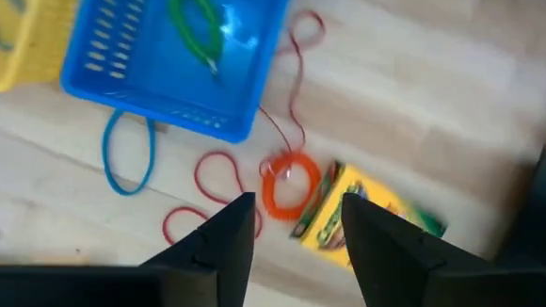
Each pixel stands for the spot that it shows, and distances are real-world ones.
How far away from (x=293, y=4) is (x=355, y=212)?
194 millimetres

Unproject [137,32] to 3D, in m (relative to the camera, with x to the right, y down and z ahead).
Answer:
(-0.099, -0.089, 0.222)

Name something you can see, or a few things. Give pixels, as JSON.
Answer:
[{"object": "green band", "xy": [195, 24]}, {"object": "orange rubber band", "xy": [289, 185]}, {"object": "blue band", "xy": [126, 155]}, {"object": "crayon box", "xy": [349, 186]}]

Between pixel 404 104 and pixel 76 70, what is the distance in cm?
23.0

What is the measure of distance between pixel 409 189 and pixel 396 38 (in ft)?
0.398

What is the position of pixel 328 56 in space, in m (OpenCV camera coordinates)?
(0.043, -0.076, 0.238)

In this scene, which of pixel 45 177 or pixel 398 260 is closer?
pixel 398 260

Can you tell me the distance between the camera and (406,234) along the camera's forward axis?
2.87 inches

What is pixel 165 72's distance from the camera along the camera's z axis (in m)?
0.230

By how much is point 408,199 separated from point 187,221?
17.9 centimetres

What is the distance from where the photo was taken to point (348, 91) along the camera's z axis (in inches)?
9.49

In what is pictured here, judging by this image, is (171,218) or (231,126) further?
(171,218)

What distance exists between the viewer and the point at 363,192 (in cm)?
23.6

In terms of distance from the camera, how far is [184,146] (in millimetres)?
239

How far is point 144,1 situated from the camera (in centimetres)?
22.0

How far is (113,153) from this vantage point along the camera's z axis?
0.237 meters

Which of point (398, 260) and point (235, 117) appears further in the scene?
point (235, 117)

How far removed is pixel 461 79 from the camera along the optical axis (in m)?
0.244
